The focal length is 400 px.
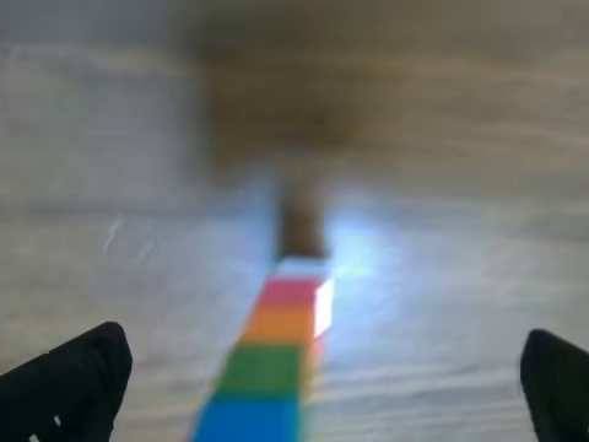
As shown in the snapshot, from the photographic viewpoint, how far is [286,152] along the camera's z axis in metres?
0.198

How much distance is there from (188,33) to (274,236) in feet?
0.342

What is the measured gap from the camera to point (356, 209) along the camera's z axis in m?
0.201

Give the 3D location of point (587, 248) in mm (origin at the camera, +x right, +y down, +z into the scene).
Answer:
(150, 14, 194)

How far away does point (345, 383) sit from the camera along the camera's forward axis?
22.9 centimetres

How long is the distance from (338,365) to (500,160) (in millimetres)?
139

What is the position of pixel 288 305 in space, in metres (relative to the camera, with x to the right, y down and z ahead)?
(-0.002, 0.033, 0.159)

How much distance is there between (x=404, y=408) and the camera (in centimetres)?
23.0

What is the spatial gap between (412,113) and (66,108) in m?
0.168

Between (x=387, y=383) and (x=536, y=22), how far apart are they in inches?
7.82

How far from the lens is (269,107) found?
0.634 feet

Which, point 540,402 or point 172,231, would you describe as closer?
point 540,402

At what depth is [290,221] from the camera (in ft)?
0.677

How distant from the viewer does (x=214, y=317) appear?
0.740ft

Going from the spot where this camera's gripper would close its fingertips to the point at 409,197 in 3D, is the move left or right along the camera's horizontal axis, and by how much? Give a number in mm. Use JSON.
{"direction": "right", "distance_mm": 50}

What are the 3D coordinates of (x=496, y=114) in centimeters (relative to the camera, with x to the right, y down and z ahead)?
(9.5, -5.0, 18.3)

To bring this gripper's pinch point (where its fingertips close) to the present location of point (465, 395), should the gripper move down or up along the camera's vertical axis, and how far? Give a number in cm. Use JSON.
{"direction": "down", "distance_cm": 6.9}

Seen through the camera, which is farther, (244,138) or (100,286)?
(100,286)

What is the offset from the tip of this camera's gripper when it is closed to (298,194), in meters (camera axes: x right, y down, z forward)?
(-0.005, -0.045, 0.104)

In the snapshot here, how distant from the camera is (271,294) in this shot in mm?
168

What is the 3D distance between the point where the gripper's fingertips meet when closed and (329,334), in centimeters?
12.7

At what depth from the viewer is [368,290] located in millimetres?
212

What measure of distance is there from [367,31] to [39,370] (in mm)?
174

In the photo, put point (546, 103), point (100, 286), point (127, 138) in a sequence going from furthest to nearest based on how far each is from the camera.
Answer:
point (100, 286), point (127, 138), point (546, 103)

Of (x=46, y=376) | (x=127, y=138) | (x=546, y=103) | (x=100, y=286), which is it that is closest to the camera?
(x=46, y=376)

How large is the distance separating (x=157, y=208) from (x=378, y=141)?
11.7 cm

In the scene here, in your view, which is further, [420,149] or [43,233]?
[43,233]
